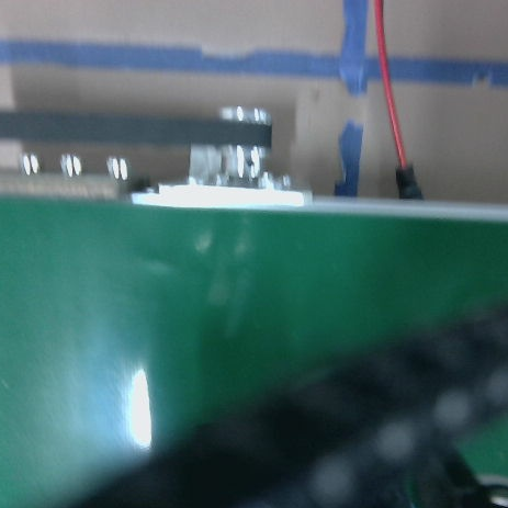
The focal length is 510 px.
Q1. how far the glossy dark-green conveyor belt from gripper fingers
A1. 3.2 inches.

